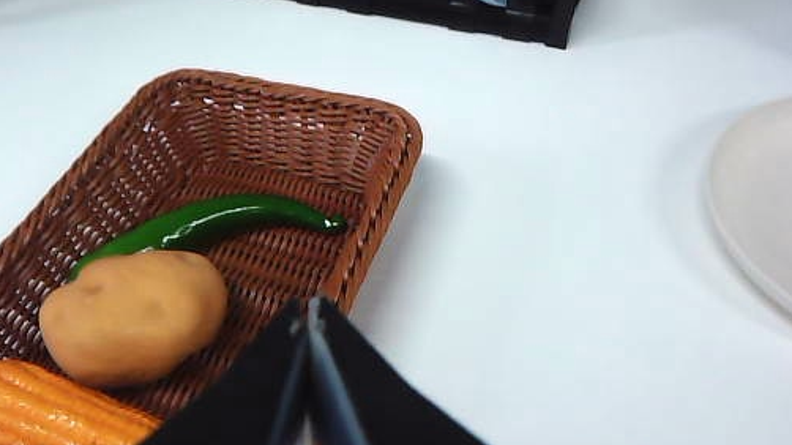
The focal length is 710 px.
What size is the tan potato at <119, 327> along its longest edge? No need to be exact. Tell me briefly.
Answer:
My estimate is 4 in.
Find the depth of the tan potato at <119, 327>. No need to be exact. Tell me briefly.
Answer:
The depth is 14 in.
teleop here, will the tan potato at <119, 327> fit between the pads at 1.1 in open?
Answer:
nope
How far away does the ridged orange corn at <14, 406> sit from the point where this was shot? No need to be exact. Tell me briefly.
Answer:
13 in.
